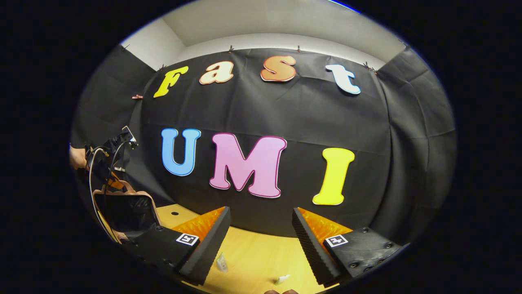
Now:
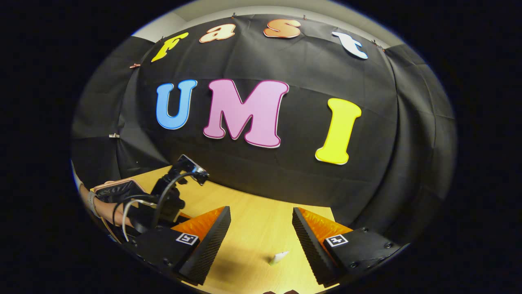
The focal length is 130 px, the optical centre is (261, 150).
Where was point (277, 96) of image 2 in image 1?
[276, 152]
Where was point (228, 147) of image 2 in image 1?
[233, 196]
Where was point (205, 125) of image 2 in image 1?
[211, 177]
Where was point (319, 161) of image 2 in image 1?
[316, 205]
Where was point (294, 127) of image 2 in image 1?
[293, 178]
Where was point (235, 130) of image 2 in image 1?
[239, 183]
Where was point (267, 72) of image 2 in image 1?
[266, 126]
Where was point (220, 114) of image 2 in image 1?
[224, 168]
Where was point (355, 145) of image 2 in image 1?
[349, 185]
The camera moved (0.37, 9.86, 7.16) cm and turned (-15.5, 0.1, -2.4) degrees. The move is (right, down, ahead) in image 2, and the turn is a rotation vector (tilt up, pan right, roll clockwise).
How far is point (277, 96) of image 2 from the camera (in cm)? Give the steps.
In image 1: (276, 152)
Lens distortion: too large to triangulate
Depth ≈ 48.0 cm
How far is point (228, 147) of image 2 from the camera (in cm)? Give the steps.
In image 1: (233, 196)
Lens distortion: too large to triangulate
Depth ≈ 57.5 cm
